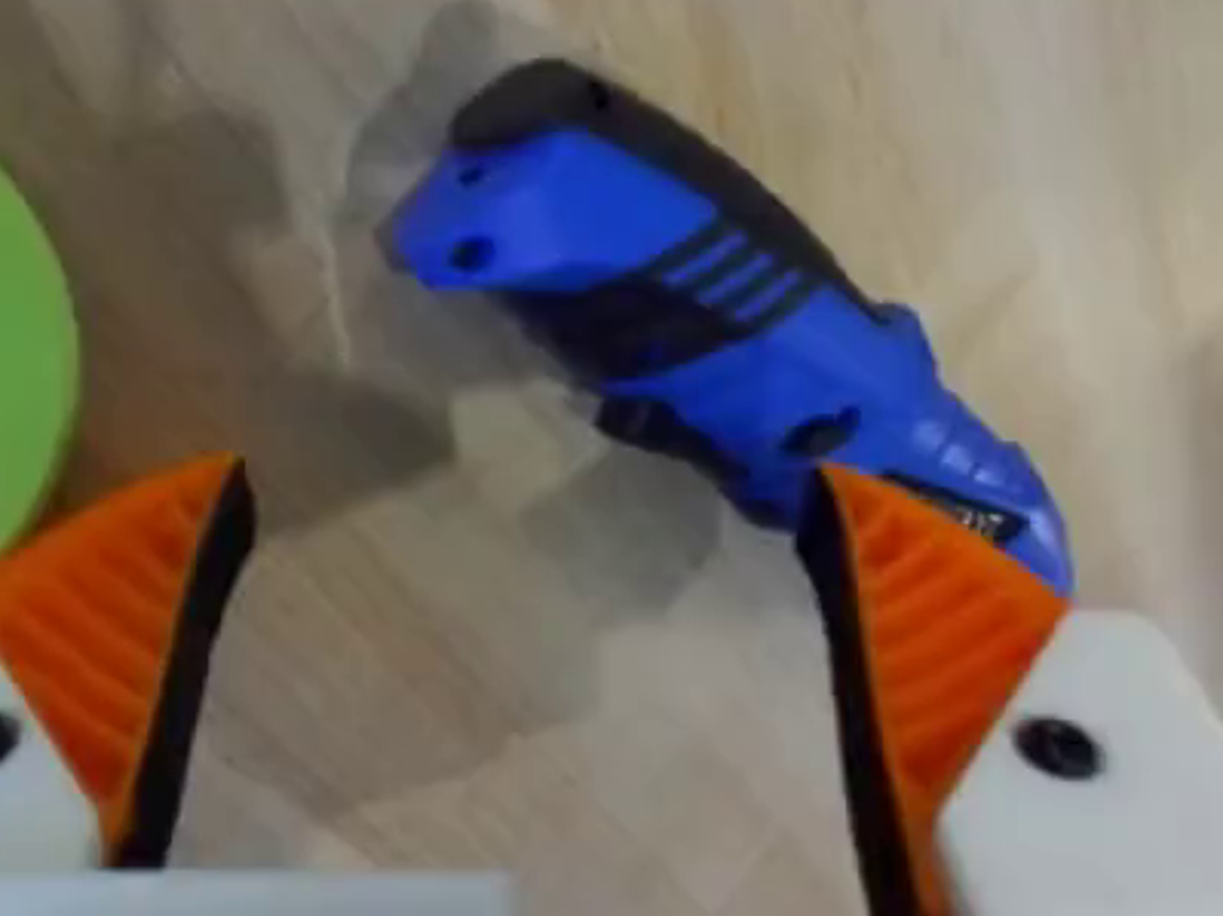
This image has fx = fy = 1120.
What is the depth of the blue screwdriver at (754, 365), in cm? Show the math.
Real size ≈ 4.4 cm
Endpoints: (682, 455), (836, 264)
Apparent size = sqrt((836 - 682)^2 + (455 - 264)^2) = 245 px
Depth = focal length * real size / apparent size = 1120 * 4.4 / 245 = 20.1 cm
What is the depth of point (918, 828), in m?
0.121
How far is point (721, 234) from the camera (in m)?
0.193
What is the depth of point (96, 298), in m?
0.178
